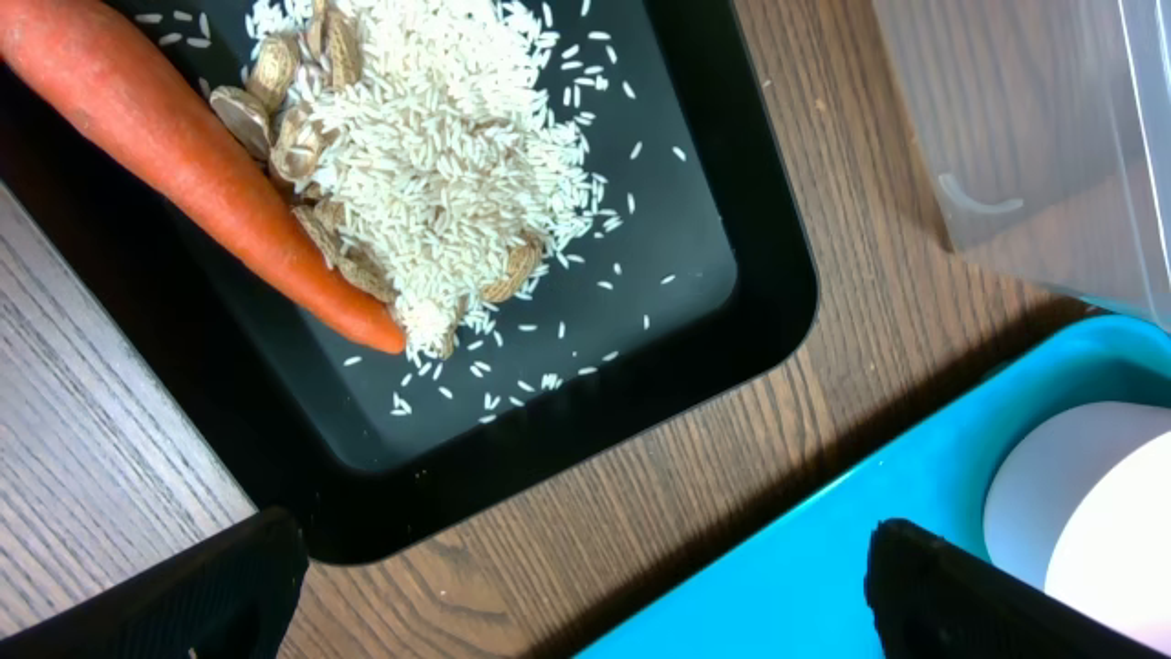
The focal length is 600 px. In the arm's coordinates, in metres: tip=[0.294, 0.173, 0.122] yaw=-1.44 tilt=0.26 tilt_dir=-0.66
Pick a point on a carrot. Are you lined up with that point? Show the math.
Carrot: at (79, 54)
Where the gripper would land: (522, 330)
Gap right in the image ≈ -0.110 m
Gap up in the image ≈ 0.084 m
Image right, in the arm's axes = (cos(yaw), sin(yaw)) = (cos(-1.44), sin(-1.44)) = (0.130, -0.991)
Image up, in the arm's axes = (-sin(yaw), cos(yaw)) = (0.991, 0.130)
Move = gap right × image right + gap up × image up = -0.110 × (0.130, -0.991) + 0.084 × (0.991, 0.130) = (0.069, 0.120) m
New position = tip + move = (0.294, 0.173) + (0.069, 0.120) = (0.363, 0.293) m
Distance to move = √(0.069² + 0.120²) = 0.138 m
Lined up (within 0.02 m)? 0.138 ≥ 0.02, so no
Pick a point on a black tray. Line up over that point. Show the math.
Black tray: at (379, 476)
Where the gripper would land: (522, 330)
Gap right in the image ≈ -0.053 m
Gap up in the image ≈ -0.053 m
Image right, in the arm's axes = (cos(yaw), sin(yaw)) = (cos(-1.44), sin(-1.44)) = (0.130, -0.991)
Image up, in the arm's axes = (-sin(yaw), cos(yaw)) = (0.991, 0.130)
Move = gap right × image right + gap up × image up = -0.053 × (0.130, -0.991) + (-0.053) × (0.991, 0.130) = (-0.059, 0.046) m
New position = tip + move = (0.294, 0.173) + (-0.059, 0.046) = (0.235, 0.219) m
Distance to move = √((-0.059)² + 0.046²) = 0.075 m
Already lined up (within 0.02 m)? 0.075 ≥ 0.02, so no
